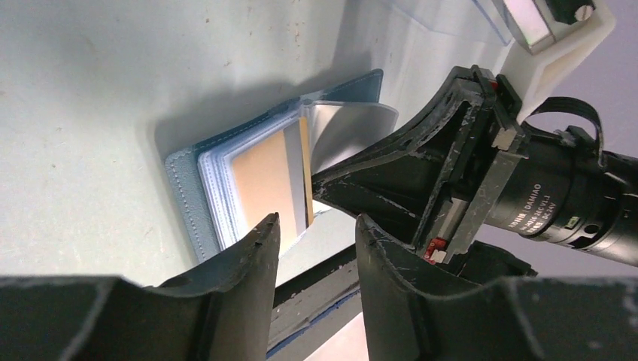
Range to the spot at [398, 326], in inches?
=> About 2.8 in.
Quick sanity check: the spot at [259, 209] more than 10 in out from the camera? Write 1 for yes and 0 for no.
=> 0
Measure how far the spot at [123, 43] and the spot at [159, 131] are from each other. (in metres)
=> Roughly 0.036 m in a straight line.
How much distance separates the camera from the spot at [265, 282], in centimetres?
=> Around 10.8 cm.
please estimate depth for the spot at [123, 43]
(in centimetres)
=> It's 11.3 cm away.
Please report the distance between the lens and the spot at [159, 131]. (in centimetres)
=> It's roughly 13.6 cm from the lens.
